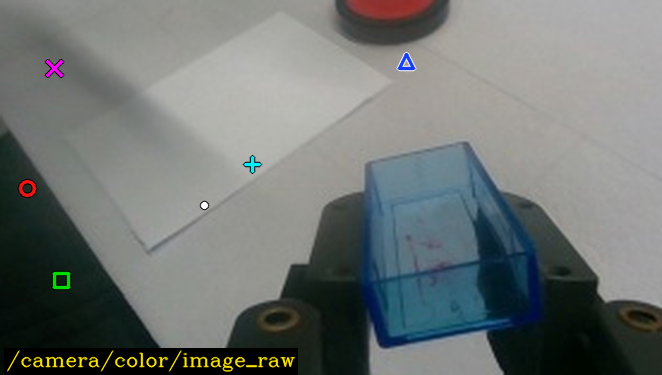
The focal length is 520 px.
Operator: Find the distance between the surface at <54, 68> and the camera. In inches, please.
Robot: 13.4 in
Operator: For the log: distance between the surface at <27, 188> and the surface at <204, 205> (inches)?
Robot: 5.9 in
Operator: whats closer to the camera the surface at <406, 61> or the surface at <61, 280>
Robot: the surface at <61, 280>
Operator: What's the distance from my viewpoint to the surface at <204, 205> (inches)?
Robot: 9.9 in
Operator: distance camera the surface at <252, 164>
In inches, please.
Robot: 10.3 in
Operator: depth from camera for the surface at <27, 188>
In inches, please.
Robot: 13.2 in
